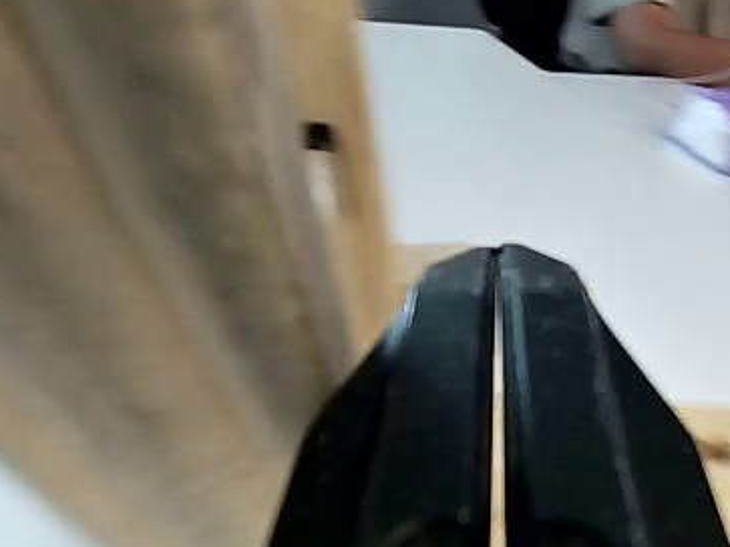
1. How far away from the viewer does the surface at x=704, y=184 sit?
[A] 0.246m [B] 0.530m [C] 0.114m [D] 1.141m
B
2. What's the depth of the surface at x=562, y=288 in this frame?
[A] 0.042m [B] 0.023m [C] 0.073m
C
3. Roughly how far is the surface at x=644, y=33 from the surface at x=694, y=475 in the actual scene?
[A] 2.082m [B] 0.973m
B
4. For this image, determine the depth of the surface at x=644, y=33.
[A] 0.150m [B] 0.268m [C] 0.859m [D] 0.480m
C
5. Check whether the distance from the camera to the surface at x=694, y=475 exceeds 0.03m.
[A] Yes [B] No
A
6. The surface at x=562, y=288 from the surface at x=704, y=184, distance?
[A] 0.551m [B] 0.157m [C] 0.294m
A
